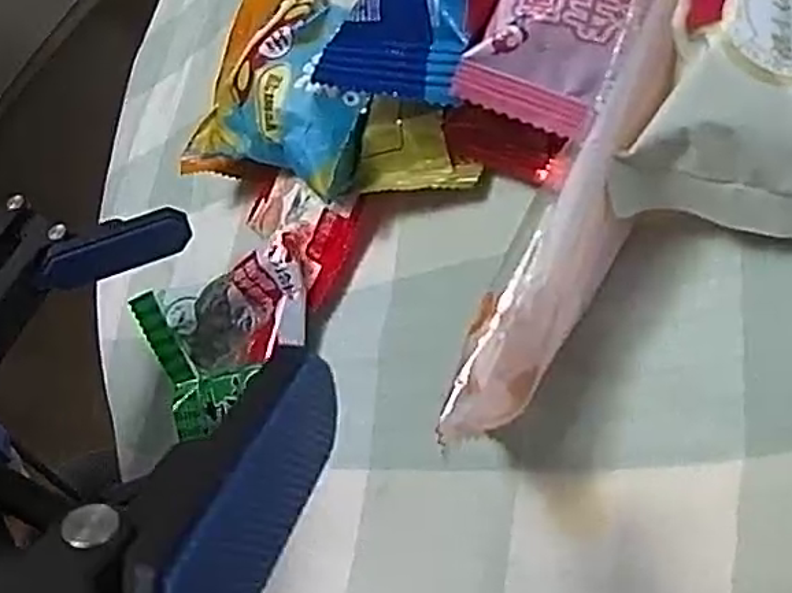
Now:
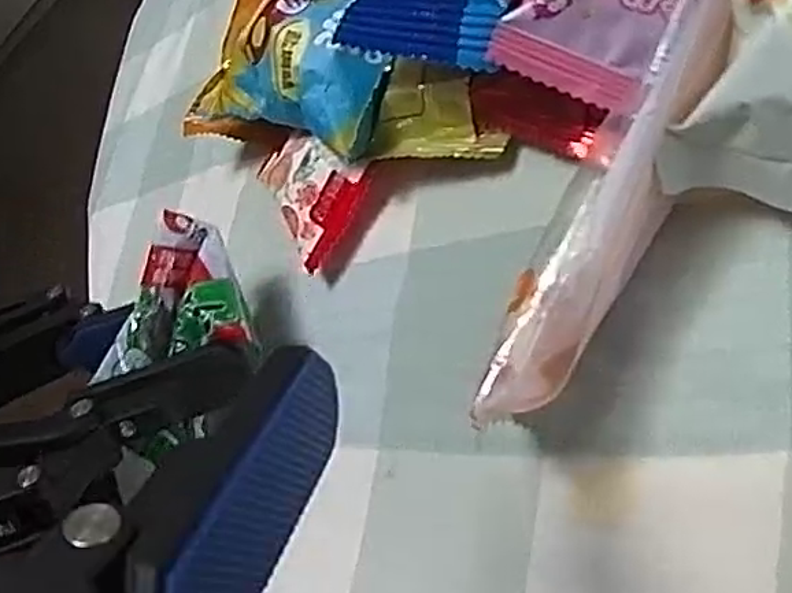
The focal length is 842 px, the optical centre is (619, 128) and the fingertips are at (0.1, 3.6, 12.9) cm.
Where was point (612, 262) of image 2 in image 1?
[569, 284]
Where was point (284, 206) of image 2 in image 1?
[277, 244]
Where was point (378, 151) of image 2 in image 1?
[363, 185]
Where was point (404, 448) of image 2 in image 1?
[393, 468]
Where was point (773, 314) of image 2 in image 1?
[726, 329]
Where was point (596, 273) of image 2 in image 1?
[553, 294]
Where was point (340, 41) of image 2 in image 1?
[318, 82]
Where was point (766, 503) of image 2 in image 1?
[723, 512]
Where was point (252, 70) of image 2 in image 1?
[239, 112]
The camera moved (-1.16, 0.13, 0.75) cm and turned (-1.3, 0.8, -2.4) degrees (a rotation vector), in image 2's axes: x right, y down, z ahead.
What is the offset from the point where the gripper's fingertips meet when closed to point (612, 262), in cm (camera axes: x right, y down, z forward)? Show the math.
In image 1: (569, 284)
Lens distortion: small
With the camera's turn undone = (569, 284) rotated by (1.3, -0.8, 2.4) degrees = (551, 262)
Shift in x = 551 - 612 = -61 px
Pixels from centre = 551 - 619 = -68 px
Depth = (focal length * move right - pixels from centre * move ahead) / shift = (842 * (-1.16) - (-68) * 0.75) / (-61) = (-976.72 - (-51)) / (-61) = -925.72 / (-61) = 15.2 cm
Right of the camera = (x - centre x) * depth / focal length = (612 - 619) * 15.2 / 842 = -0.1 cm
Down from the camera = (y - centre y) * depth / focal length = (262 - 128) * 15.2 / 842 = 2.4 cm
Offset = (right, down, depth) - fingertips = (-0.1, 2.4, 15.2) - (0.1, 3.6, 12.9) = (-0.2, -1.2, 2.3) cm
If I closed now, would that point be between the fingertips? no
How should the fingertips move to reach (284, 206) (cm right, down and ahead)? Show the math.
In image 1: (277, 244)
Lens distortion: too large to triangulate
Estimated depth ~ 24.5 cm
Right of the camera ~ -10.4 cm
Down from the camera ~ 2.4 cm
Offset = (right, down, depth) - fingertips = (-10.4, 2.4, 24.5) - (0.1, 3.6, 12.9) = (-10.5, -1.2, 11.6) cm
If I closed now, would that point be between the fingertips? no
